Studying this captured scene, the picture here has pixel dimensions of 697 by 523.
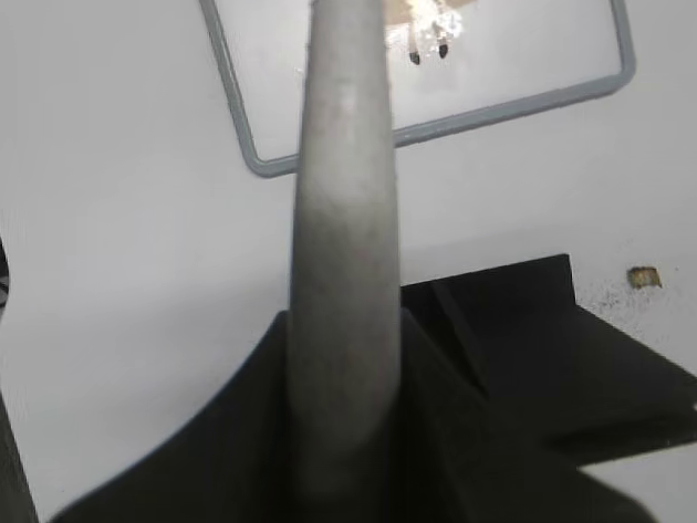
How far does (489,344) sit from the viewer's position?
0.28m

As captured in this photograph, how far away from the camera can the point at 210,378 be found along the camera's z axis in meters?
0.33

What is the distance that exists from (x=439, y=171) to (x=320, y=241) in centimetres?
24.3

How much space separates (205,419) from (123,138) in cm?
26.3

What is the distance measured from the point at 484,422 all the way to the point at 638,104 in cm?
28.9

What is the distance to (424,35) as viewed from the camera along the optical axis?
11.40 inches

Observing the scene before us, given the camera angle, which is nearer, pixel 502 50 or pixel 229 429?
pixel 229 429

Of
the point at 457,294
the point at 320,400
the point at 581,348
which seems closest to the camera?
the point at 320,400

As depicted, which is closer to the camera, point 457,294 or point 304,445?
point 304,445

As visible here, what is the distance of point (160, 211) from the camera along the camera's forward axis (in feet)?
1.02

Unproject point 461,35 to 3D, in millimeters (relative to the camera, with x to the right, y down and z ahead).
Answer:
(61, -122, 290)

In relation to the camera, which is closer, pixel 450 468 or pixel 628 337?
pixel 450 468

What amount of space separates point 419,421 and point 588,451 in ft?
0.52

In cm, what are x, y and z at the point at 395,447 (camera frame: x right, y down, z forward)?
(0.8, 3.1, 9.2)

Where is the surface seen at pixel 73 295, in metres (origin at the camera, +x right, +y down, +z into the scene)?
(-0.159, 0.020, 0.318)

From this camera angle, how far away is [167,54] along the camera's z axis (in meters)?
0.29

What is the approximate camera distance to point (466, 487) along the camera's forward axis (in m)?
0.06

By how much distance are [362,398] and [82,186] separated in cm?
27.8

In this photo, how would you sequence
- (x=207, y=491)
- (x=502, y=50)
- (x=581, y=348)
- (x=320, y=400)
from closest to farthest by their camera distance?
1. (x=207, y=491)
2. (x=320, y=400)
3. (x=581, y=348)
4. (x=502, y=50)

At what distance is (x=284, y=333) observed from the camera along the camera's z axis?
0.10 m

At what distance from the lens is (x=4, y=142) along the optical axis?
0.990ft

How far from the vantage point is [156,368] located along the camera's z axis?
0.33m

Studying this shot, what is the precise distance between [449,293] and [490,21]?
0.15 m
